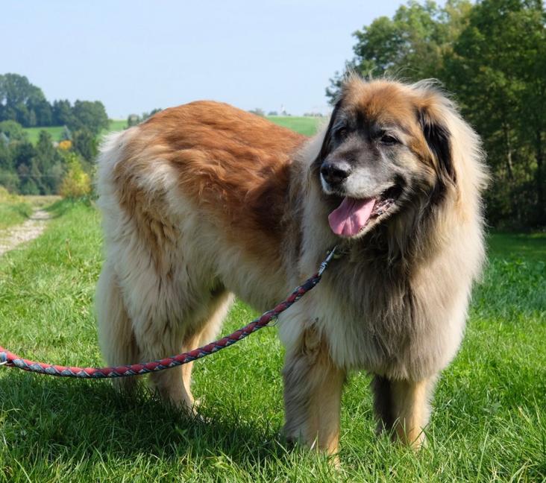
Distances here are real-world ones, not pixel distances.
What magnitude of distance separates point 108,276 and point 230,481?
1808 mm

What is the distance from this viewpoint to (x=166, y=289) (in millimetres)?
3863

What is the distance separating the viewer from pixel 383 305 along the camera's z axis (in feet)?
9.79

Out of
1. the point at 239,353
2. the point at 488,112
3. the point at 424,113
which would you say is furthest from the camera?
the point at 488,112

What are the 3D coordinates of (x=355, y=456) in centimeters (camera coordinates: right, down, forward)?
(40, 104, 305)

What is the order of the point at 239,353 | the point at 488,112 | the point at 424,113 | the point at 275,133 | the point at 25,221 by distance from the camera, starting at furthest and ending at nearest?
the point at 488,112 > the point at 25,221 > the point at 239,353 > the point at 275,133 > the point at 424,113

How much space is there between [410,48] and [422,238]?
45676 millimetres

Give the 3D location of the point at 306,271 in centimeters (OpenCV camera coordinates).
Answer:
(17, 15, 321)

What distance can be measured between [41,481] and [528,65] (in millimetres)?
31892

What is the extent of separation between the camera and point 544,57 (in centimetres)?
2838

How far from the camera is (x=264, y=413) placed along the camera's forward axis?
3785mm

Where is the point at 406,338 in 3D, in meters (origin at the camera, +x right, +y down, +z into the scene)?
(0.64, 0.46, 3.02)

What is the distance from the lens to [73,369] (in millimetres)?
3000

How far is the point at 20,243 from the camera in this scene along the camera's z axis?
1410cm

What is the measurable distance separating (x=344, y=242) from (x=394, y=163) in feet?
1.44

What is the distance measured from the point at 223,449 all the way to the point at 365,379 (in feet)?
4.55

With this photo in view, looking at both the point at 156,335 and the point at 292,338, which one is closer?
the point at 292,338

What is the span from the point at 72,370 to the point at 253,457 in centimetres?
96

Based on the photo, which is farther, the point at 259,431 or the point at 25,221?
the point at 25,221

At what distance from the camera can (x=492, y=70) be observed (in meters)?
31.2

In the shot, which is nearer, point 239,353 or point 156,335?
point 156,335

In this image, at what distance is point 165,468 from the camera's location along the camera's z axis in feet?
9.59

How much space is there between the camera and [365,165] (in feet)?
9.00
